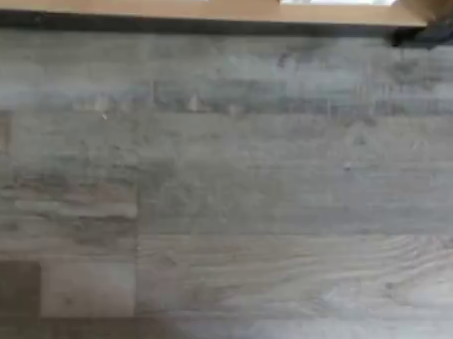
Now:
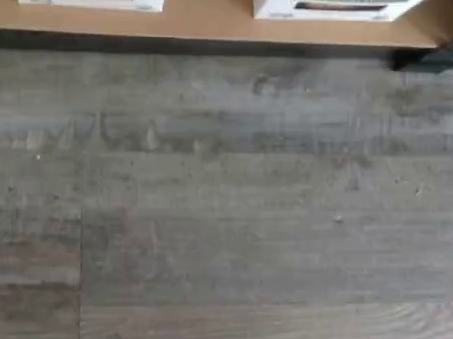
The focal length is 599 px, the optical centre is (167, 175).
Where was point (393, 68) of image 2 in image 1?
[393, 45]
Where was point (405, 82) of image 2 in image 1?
[403, 56]
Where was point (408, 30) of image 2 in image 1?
[402, 11]
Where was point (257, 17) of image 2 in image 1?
[283, 2]
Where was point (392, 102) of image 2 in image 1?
[392, 73]
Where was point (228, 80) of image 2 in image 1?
[257, 55]
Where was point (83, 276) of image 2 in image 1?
[139, 211]
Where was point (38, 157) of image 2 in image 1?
[104, 116]
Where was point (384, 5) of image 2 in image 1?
out of view
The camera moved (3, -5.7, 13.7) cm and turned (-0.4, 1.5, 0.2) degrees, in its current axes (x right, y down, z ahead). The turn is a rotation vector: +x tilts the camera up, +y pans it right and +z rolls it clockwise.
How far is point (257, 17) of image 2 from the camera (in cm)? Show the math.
Match in image 1: (283, 2)
Lens distortion: small
Without the rotation = (283, 2) rotated by (0.4, -1.5, -0.2) degrees = (266, -2)
Parallax in y = -2 - 17 = -19 px
Pixels from centre = -2 - 175 = -177 px
Depth = (focal length * move down - pixels from centre * move ahead) / parallax = (599 * (-5.7) - (-177) * 13.7) / (-19) = (-3414.3 - (-2424.9)) / (-19) = -989.4 / (-19) = 52.1 cm
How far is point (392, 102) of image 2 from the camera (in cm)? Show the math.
Match in image 1: (392, 73)
Lens distortion: small
Without the rotation = (392, 73) rotated by (0.4, -1.5, -0.2) degrees = (374, 69)
Parallax in y = 69 - 102 = -33 px
Pixels from centre = 69 - 175 = -106 px
Depth = (focal length * move down - pixels from centre * move ahead) / parallax = (599 * (-5.7) - (-106) * 13.7) / (-33) = (-3414.3 - (-1452.2)) / (-33) = -1962.1 / (-33) = 59.5 cm
